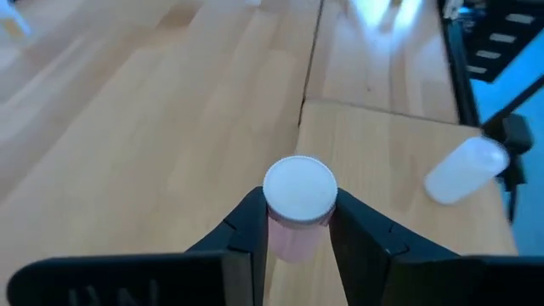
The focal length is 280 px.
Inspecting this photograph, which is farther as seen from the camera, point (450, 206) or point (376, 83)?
point (376, 83)

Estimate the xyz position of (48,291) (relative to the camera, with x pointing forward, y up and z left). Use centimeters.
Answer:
(3.5, -1.8, 2.9)

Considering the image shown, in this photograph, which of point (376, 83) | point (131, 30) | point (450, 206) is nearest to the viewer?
point (450, 206)

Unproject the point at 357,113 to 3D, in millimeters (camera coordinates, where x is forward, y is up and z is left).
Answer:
(303, 46, -91)

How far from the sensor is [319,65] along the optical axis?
1.362ft

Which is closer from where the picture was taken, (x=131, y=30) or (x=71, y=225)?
(x=71, y=225)

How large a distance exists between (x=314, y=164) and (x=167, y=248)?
0.679ft

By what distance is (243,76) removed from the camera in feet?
1.28

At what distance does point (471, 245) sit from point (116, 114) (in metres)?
0.40

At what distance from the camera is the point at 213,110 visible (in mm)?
351

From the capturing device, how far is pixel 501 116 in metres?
0.30

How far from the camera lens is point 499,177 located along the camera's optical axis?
0.964 feet

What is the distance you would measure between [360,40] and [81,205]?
17.95 inches

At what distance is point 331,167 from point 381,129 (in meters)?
0.08

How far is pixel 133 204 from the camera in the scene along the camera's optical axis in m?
0.28

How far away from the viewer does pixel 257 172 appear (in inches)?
12.08

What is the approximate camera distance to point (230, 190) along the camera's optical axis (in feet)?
0.96

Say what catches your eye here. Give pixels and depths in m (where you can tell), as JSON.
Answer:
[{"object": "clear bottle", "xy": [467, 170]}, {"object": "pale wood shelf", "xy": [373, 170], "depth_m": 0.264}, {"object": "pink medicine bottle", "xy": [297, 212], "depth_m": 0.094}]
